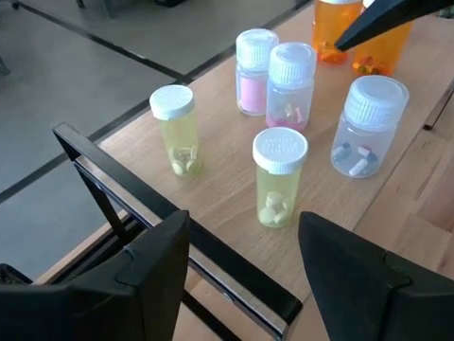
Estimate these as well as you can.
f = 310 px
**Question:** To get the orange bottle at 335,24 sharp after focusing on the white cap at 280,146, would the focus have to move closer in? Format: JSON
**Answer:** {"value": "no"}

**Question:** Which would a tape measure from the camera show a bigger reading for, the white cap at 280,146 or the orange bottle at 335,24? Format: JSON
**Answer:** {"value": "the orange bottle"}

**Question:** Hooking the orange bottle at 335,24 and towing it leftward across the picture would take it which way, toward the centre or away from the centre? Format: JSON
**Answer:** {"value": "toward the centre"}

**Question:** With 12 o'clock as straight ahead, which is closer to the direction of the orange bottle at 335,24 for a viewer at the camera looking where it looks: 9 o'clock or 3 o'clock? Format: JSON
**Answer:** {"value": "3 o'clock"}

